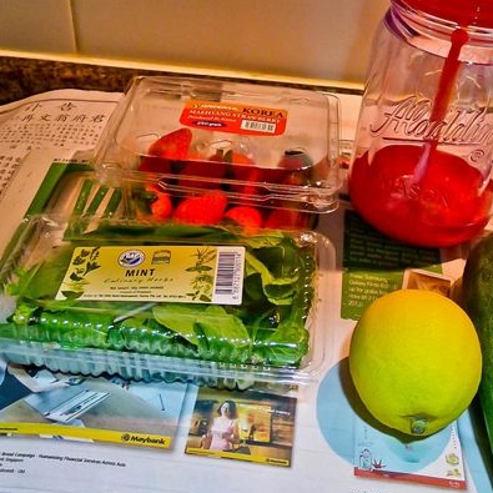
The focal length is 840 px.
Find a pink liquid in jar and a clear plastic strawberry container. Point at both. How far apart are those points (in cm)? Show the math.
Pink liquid in jar: pixel (421, 195), depth ≈ 44.5 cm
Clear plastic strawberry container: pixel (225, 152), depth ≈ 46.2 cm
Gap in the image plane ≈ 10.8 cm
Depth gap = 46.2 − 44.5 = 1.7 cm
Total distance = √(gap in the image plane² + depth gap²) = √(10.8² + 1.7²) = 10.9 cm
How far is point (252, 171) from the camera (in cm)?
45.2
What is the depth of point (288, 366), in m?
0.38
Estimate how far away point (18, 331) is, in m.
0.38
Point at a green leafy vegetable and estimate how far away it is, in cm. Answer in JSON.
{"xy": [171, 321], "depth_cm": 37.9}
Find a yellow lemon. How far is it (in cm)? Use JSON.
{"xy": [414, 361], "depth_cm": 34.8}
